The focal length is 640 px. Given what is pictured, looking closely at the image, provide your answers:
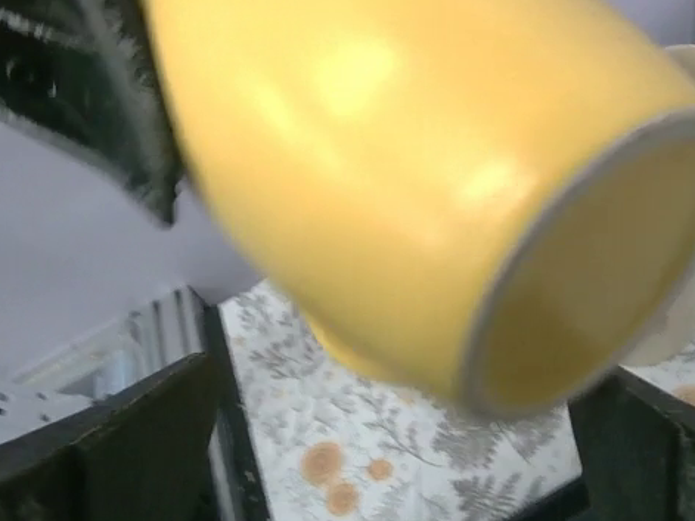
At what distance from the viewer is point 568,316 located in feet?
0.29

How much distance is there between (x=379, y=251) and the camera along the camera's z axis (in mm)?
86

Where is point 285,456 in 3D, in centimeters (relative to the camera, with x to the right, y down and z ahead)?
(-5.5, 17.6, 56.9)

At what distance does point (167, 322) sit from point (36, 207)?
185 mm

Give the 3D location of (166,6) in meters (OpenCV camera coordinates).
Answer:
(-0.032, -0.045, 0.118)

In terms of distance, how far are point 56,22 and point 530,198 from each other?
0.383 ft

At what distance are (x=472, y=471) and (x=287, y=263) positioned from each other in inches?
17.20

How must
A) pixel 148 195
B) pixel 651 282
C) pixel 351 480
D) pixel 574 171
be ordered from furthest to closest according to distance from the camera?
pixel 351 480 > pixel 148 195 > pixel 651 282 > pixel 574 171

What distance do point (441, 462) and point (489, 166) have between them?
46.5 centimetres

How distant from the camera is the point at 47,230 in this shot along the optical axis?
2.308 feet

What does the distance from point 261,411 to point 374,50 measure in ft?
1.84

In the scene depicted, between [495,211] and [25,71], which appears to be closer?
[495,211]

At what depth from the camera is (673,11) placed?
75.5 centimetres

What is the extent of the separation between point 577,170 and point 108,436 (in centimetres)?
7.6

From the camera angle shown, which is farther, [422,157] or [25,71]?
[25,71]

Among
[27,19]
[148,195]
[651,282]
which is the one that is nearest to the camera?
[651,282]

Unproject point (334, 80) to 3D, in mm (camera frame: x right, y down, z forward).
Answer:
(-2, -26, 93)

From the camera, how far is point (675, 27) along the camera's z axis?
2.522 feet

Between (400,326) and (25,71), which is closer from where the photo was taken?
(400,326)

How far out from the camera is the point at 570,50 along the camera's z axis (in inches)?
3.26

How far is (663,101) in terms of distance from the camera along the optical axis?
0.08 metres

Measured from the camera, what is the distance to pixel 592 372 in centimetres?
10.1

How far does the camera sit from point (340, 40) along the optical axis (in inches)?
3.70
